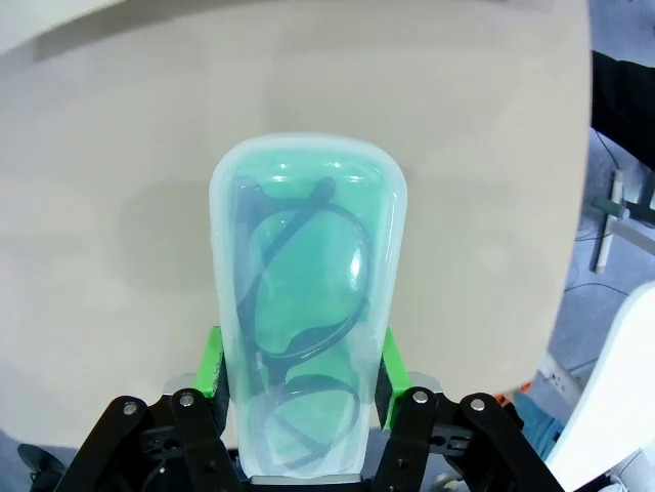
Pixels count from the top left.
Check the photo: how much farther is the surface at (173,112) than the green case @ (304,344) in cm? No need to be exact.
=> 7 cm
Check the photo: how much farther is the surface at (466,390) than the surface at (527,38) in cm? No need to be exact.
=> 13 cm
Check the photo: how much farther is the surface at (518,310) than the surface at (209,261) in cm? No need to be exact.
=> 6 cm
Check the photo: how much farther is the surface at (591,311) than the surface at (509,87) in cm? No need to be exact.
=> 136 cm
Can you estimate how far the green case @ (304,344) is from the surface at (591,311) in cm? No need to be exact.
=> 201 cm
